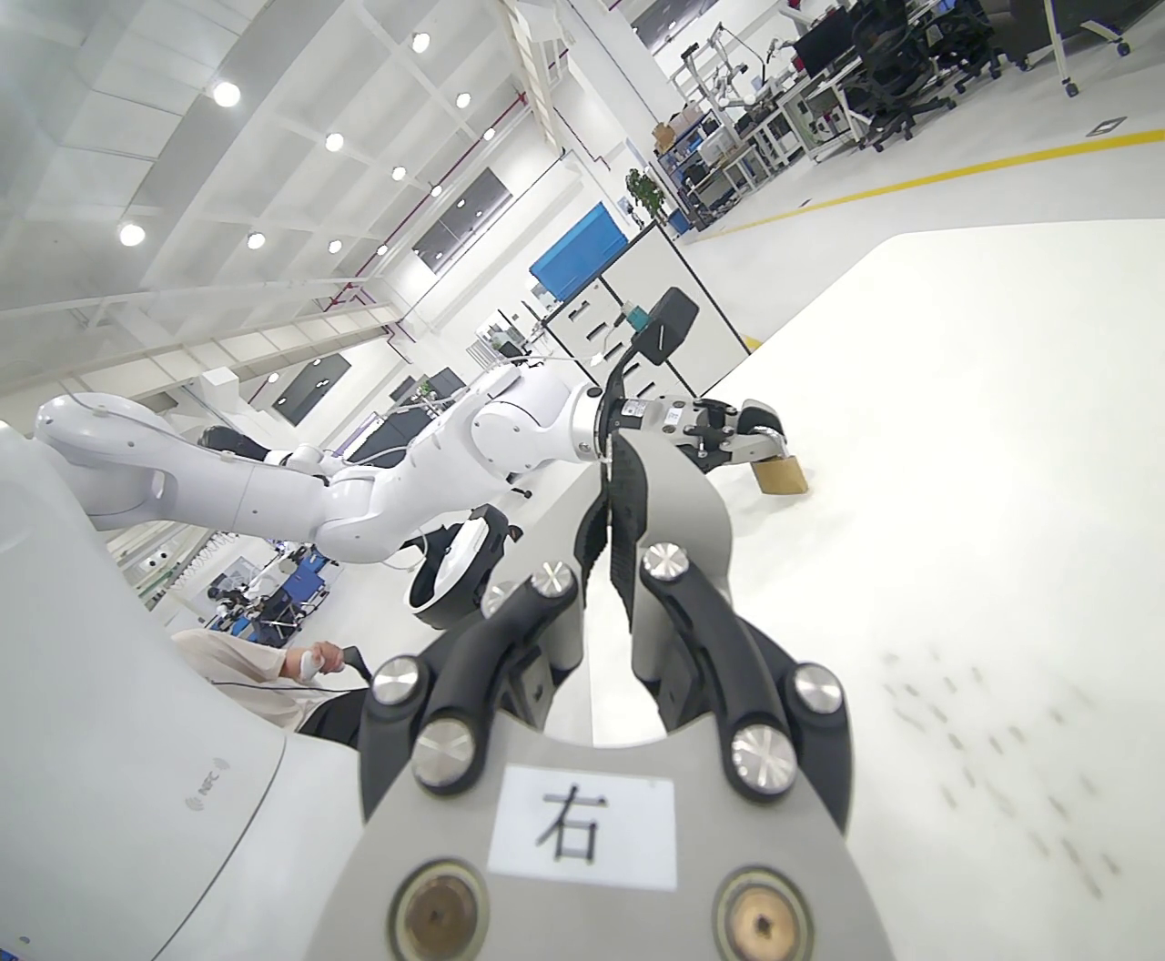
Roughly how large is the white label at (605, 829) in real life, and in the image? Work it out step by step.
Physical span ≈ 2.2 cm
Edges: (495, 819), (675, 836)
Span in pixels = √((675 − 495)² + (836 − 819)²) = 181 px
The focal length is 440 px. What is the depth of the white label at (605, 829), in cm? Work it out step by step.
Distance from the camera = focal length × physical span / span in pixels = 440 × 2.2 / 181 = 5.3 cm
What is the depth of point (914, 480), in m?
0.296
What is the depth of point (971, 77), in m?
3.076
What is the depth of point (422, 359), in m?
5.952
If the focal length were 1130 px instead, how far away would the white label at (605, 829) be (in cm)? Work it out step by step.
Distance from the camera = focal length × physical span / span in pixels = 1130 × 2.2 / 181 = 13.7 cm
